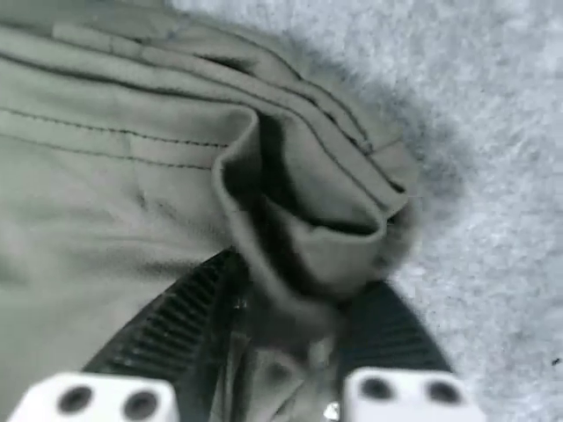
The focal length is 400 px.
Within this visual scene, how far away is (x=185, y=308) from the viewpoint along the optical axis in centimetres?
10.2

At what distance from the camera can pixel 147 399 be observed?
7.5 centimetres

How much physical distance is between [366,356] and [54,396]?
0.202ft

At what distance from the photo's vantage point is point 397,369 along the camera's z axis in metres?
0.08

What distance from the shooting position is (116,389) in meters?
0.07

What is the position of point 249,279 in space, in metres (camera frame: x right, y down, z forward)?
(-0.008, 0.023, 0.123)

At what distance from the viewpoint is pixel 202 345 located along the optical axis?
0.303 feet

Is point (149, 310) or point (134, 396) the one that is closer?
point (134, 396)

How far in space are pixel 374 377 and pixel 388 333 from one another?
1.8 centimetres

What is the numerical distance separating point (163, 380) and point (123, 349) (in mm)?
12

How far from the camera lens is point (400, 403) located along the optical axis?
73 millimetres

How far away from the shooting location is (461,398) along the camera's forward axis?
2.92 inches

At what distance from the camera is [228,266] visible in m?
0.12

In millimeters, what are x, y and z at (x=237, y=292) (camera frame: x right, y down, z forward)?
(-12, 27, 123)

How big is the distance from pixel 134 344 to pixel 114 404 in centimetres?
1.7
